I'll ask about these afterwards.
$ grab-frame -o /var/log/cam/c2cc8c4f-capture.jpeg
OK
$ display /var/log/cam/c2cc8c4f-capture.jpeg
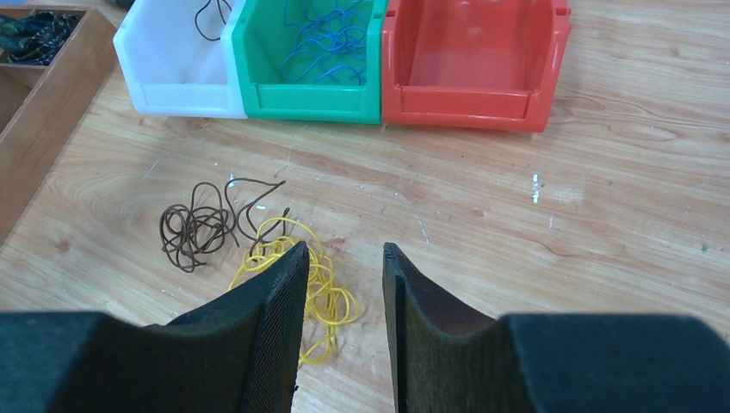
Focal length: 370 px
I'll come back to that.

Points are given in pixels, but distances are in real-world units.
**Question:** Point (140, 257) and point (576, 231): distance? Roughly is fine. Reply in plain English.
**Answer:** roughly 350 mm

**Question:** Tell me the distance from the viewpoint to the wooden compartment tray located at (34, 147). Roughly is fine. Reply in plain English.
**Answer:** It's about 372 mm away.

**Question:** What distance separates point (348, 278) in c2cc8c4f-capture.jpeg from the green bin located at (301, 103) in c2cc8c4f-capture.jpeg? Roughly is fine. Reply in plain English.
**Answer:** Just about 146 mm.

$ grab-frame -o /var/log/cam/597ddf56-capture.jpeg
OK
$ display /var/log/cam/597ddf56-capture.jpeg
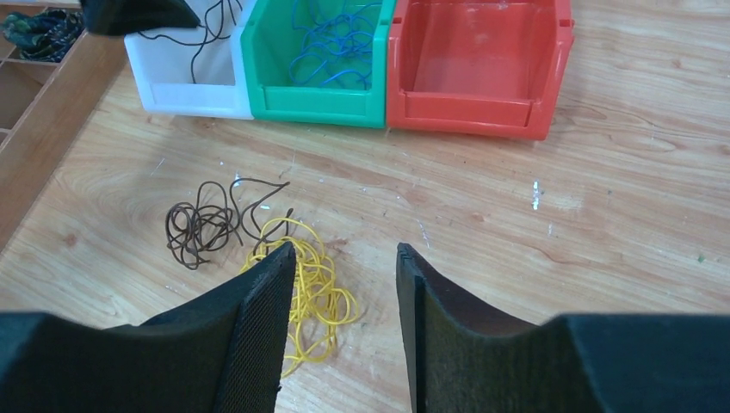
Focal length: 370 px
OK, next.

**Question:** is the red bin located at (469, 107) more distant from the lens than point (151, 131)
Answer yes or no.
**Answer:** no

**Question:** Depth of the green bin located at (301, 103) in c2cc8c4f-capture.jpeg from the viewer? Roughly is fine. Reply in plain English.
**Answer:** It's 303 mm away.

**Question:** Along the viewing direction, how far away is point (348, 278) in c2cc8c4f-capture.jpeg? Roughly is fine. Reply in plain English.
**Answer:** 277 mm.

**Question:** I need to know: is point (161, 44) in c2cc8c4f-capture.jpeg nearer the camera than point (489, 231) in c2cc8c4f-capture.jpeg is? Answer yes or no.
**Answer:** no

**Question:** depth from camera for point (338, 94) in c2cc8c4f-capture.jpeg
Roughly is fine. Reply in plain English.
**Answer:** Somewhere near 291 mm.

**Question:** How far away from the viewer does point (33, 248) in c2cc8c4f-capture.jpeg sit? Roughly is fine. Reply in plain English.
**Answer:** Estimated at 350 mm.

